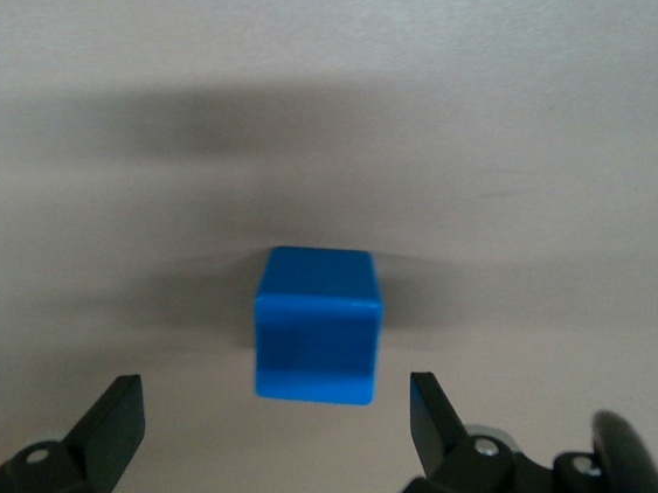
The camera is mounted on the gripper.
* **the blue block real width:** 5cm.
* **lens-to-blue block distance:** 17cm.
